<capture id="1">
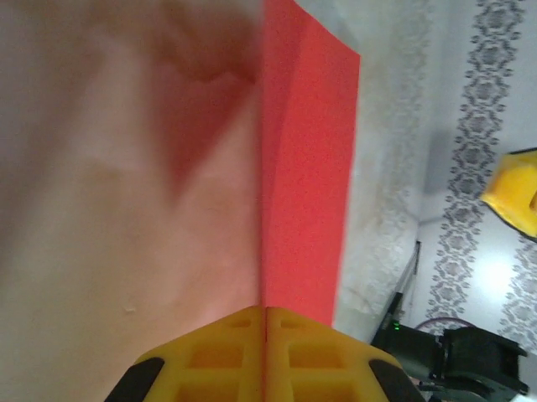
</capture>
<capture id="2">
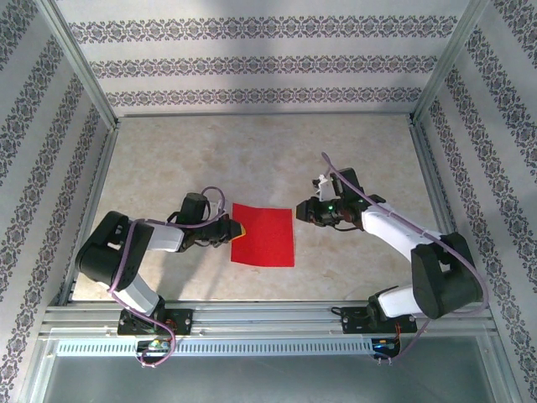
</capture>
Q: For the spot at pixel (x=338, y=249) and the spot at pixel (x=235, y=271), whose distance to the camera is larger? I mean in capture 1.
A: the spot at pixel (x=338, y=249)
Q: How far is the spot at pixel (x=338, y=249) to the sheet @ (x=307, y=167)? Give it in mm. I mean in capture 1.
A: approx. 87 millimeters
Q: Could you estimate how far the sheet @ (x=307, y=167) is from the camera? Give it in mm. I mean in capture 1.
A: approx. 170 millimeters
